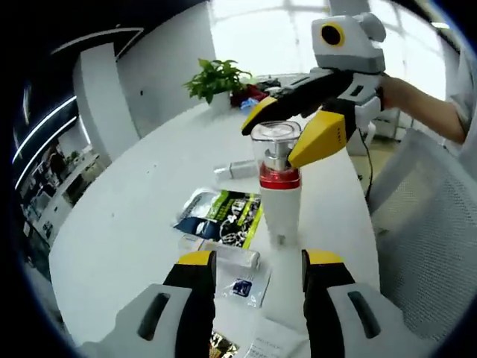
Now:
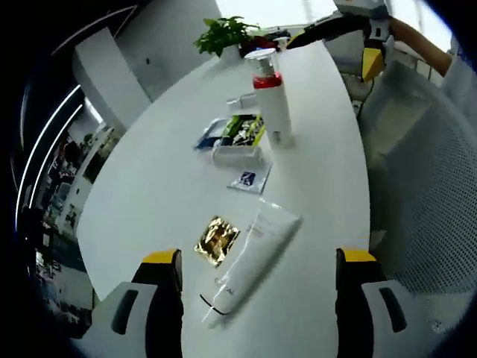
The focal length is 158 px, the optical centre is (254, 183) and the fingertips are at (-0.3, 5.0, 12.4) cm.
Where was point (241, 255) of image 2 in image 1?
out of view
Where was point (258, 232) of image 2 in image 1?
[259, 355]
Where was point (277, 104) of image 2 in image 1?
[289, 209]
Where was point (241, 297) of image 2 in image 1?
out of view
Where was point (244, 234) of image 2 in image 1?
[242, 353]
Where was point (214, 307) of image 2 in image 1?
out of view
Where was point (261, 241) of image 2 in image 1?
out of view
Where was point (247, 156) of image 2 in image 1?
[243, 266]
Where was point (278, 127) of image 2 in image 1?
[284, 231]
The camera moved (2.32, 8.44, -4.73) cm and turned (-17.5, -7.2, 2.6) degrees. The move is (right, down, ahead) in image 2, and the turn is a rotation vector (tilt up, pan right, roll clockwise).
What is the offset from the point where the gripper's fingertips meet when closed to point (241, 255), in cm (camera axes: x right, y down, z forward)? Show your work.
In image 1: out of view, so can't triangulate
Depth: about 17.3 cm
Right of the camera: about -1.5 cm
Down from the camera: about 8.4 cm
From the fingertips = (right, down, depth) - fingertips = (-1.5, 8.4, 17.3) - (-0.3, 5.0, 12.4) = (-1.2, 3.4, 4.9) cm
Would the fingertips close on that exact spot? no
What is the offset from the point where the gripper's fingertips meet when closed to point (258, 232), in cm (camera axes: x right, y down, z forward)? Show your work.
In image 1: (259, 355)
Lens distortion: too large to triangulate
Depth: about 18.5 cm
Right of the camera = (x - centre x) * depth / focal length = (258 - 254) * 18.5 / 158 = 0.5 cm
Down from the camera = (y - centre y) * depth / focal length = (232 - 183) * 18.5 / 158 = 5.7 cm
From the fingertips = (right, down, depth) - fingertips = (0.5, 5.7, 18.5) - (-0.3, 5.0, 12.4) = (0.8, 0.7, 6.1) cm
Would the fingertips close on that exact spot? no
